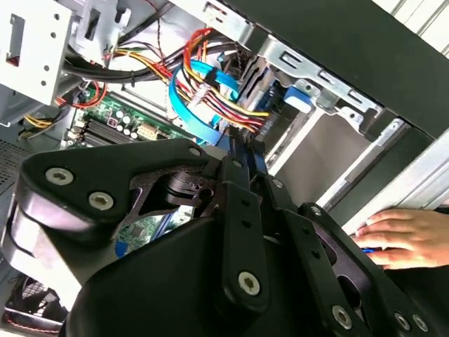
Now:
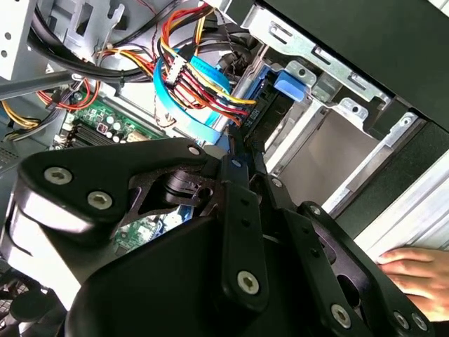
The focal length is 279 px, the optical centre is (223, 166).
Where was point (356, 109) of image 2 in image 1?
[353, 115]
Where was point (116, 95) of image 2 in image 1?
[122, 89]
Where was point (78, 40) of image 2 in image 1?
[87, 44]
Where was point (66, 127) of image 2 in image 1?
[78, 124]
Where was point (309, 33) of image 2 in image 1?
[315, 61]
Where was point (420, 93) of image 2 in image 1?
[406, 105]
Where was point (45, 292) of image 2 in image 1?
hidden
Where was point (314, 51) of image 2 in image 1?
[320, 74]
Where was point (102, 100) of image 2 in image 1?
[110, 94]
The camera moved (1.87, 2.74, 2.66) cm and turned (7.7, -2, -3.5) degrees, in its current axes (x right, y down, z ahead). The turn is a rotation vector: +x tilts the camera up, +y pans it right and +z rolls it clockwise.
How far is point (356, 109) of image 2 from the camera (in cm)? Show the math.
Same point in image 1: (353, 115)
Lens distortion: small
Without the rotation = (353, 115) rotated by (-7.7, 2, 3.5) degrees = (365, 161)
Parallax in y = 161 − 109 = 52 px
Pixels from centre = 161 − 166 = -5 px
Depth = (focal length × move down − pixels from centre × move ahead) ÷ parallax = (279 × 2.74 − (-5) × 2.66) ÷ 52 = (764.46 − (-13.3)) ÷ 52 = 777.76 ÷ 52 = 15.0 cm
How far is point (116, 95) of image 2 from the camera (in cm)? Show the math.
Same point in image 1: (122, 89)
Lens distortion: small
Without the rotation = (122, 89) rotated by (-7.7, 2, 3.5) degrees = (139, 123)
Parallax in y = 123 − 95 = 28 px
Pixels from centre = 123 − 166 = -43 px
Depth = (focal length × move down − pixels from centre × move ahead) ÷ parallax = (279 × 2.74 − (-43) × 2.66) ÷ 28 = (764.46 − (-114.38)) ÷ 28 = 878.84 ÷ 28 = 31.4 cm
